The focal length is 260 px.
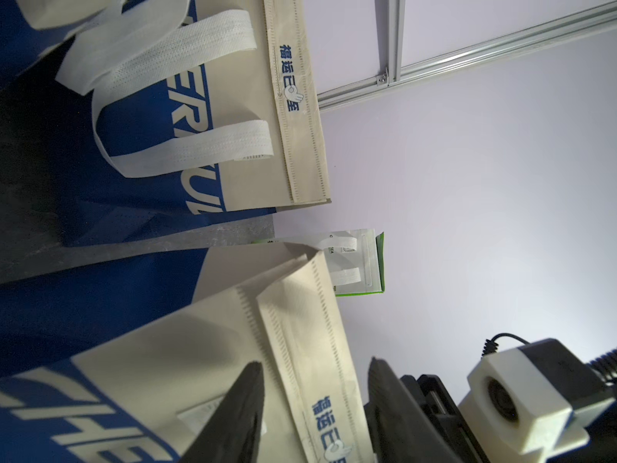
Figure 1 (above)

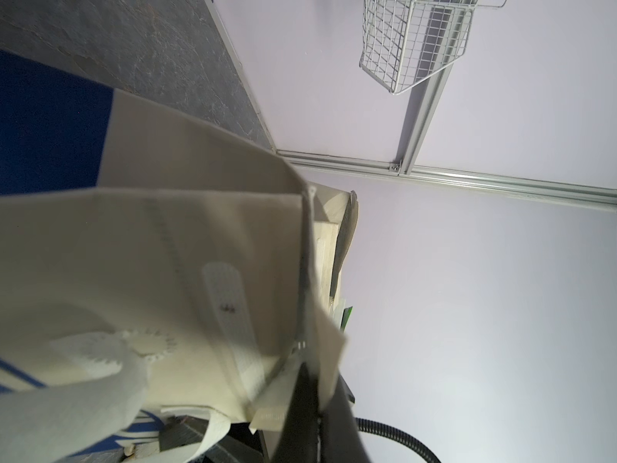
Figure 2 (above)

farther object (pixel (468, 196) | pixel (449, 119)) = Pixel (468, 196)
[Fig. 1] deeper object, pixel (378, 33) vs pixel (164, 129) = Pixel (378, 33)
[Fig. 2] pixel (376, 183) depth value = 783 millimetres
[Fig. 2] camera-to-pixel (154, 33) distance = 327 millimetres
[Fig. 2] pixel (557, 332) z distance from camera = 627 millimetres
